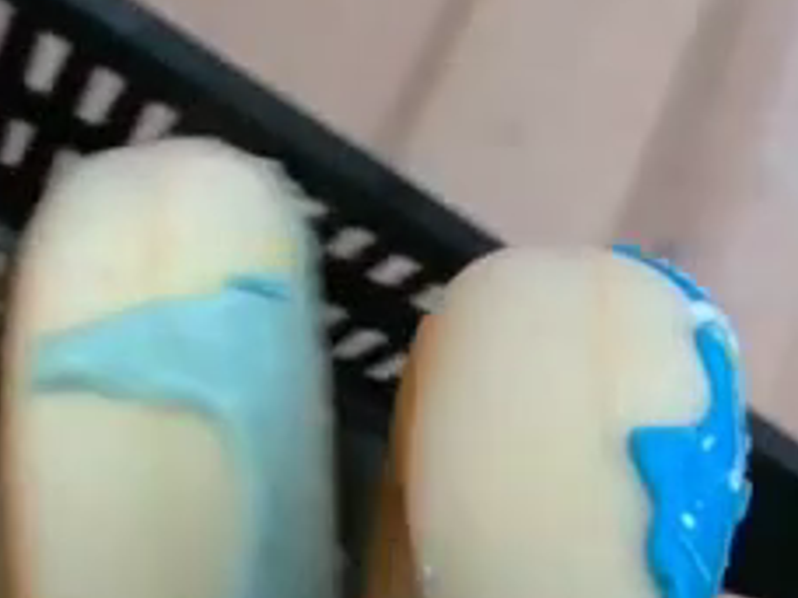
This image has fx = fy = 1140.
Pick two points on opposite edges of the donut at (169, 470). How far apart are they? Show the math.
Physical size ≈ 3.0 cm
Edges: (11, 526), (332, 508)
Size in the image = √((332 - 11)² + (526 - 508)²) = 322 px
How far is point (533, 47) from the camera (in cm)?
20.5
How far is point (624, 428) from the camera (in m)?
0.086
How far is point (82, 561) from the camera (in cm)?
9.8
